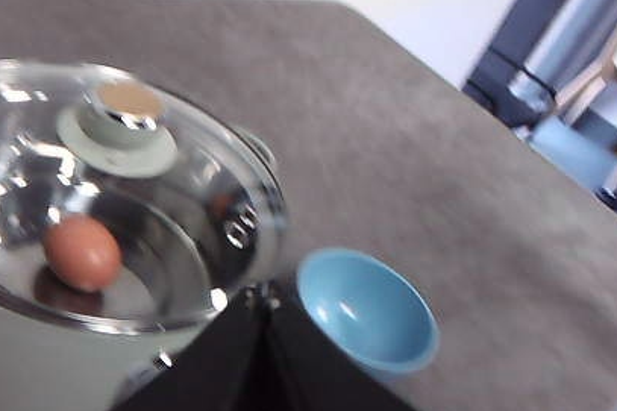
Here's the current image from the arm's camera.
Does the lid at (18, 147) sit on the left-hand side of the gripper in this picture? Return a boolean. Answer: true
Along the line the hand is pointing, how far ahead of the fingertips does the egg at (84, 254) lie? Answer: 30.5cm
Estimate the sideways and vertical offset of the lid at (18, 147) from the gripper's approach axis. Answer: 16.2cm left; 7.9cm down
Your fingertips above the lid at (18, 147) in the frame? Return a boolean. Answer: false
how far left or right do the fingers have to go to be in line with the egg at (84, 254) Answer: 12.1cm left
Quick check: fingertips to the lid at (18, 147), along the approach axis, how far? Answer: 32.2cm
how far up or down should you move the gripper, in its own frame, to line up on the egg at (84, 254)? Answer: 15.0cm down
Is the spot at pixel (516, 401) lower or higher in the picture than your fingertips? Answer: lower
